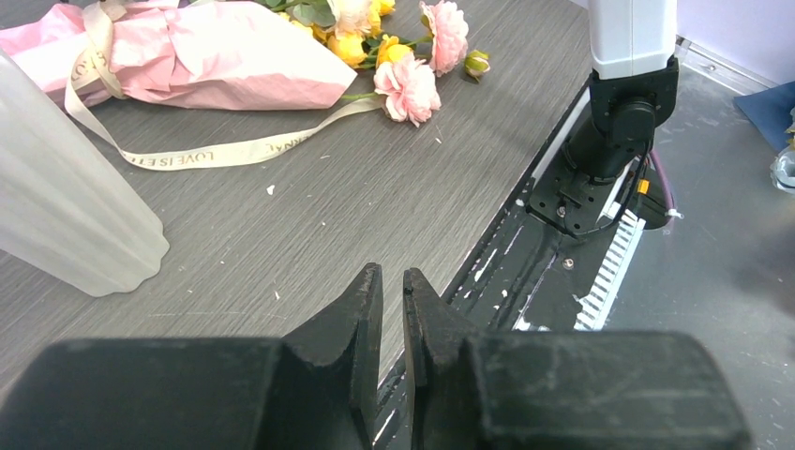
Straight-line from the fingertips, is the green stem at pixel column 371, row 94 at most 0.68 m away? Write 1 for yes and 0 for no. 1
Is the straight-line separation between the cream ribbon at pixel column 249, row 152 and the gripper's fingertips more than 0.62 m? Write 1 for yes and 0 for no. 0
